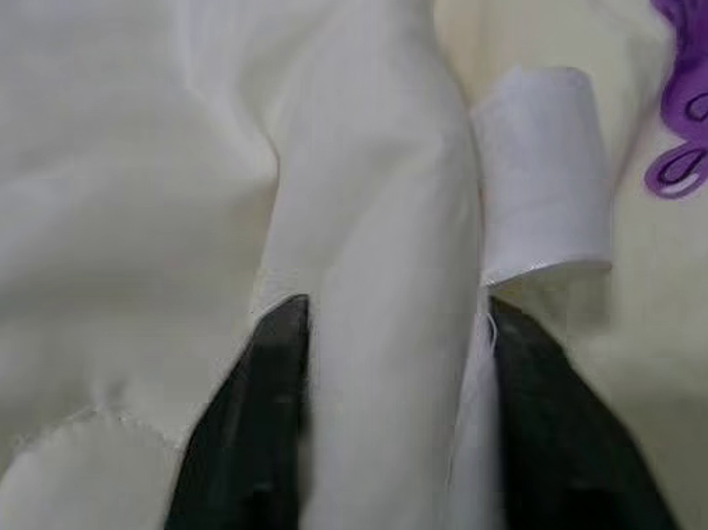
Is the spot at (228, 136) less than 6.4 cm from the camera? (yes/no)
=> No
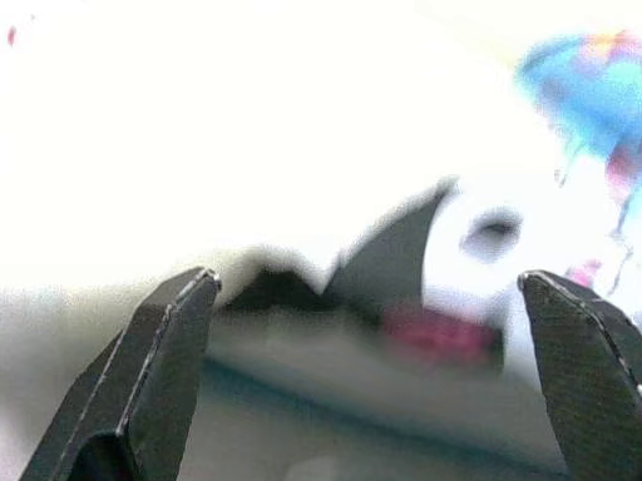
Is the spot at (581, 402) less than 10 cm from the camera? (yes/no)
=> Yes
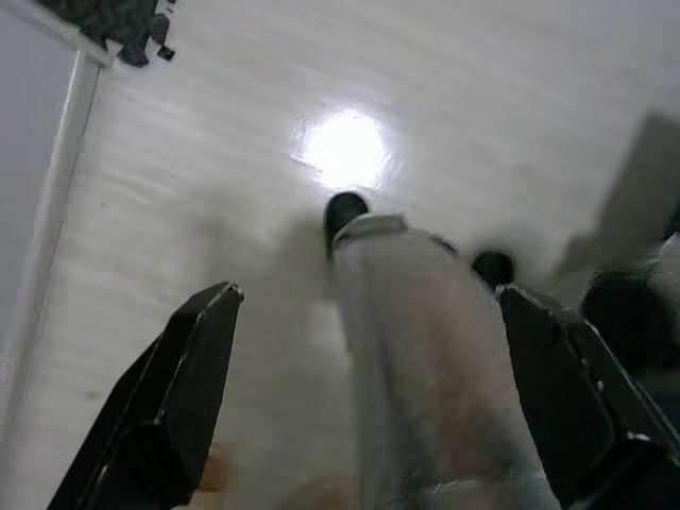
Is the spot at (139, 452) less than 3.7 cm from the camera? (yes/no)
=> No
